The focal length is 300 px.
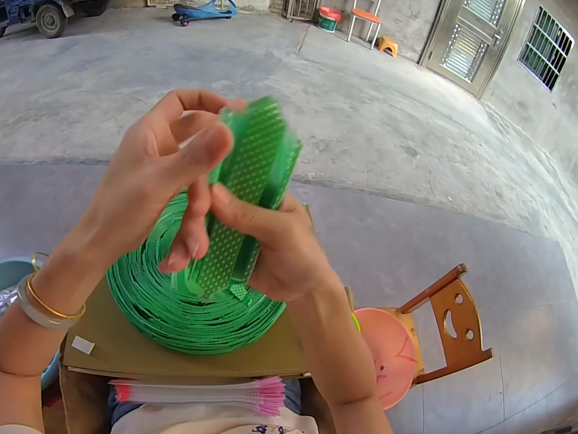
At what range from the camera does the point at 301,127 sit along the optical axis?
173.0 cm

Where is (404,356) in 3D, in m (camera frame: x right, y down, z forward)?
(0.320, 0.344, 0.678)

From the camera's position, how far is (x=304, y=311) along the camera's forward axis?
0.756 feet

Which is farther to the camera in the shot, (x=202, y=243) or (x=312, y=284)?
(x=312, y=284)

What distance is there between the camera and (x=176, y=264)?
15.4 centimetres

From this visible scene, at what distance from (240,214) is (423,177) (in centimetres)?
184.5

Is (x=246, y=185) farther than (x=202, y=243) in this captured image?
Yes

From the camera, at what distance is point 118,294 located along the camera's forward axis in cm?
37.3

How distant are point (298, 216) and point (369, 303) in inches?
39.80

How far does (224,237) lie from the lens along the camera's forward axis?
195 mm

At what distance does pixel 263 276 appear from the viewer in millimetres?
207

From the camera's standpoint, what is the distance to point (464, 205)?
1713 millimetres

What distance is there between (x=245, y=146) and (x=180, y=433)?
314 millimetres

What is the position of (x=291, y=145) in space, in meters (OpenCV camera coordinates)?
(0.003, -0.044, 0.181)

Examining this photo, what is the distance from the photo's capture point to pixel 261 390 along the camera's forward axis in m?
0.382

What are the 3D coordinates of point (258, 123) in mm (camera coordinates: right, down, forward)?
(-16, -55, 171)

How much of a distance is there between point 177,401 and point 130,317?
14.0cm

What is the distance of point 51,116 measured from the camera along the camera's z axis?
1.360 m

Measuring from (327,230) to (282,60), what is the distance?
1776 mm

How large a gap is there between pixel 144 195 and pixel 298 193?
122.4 centimetres
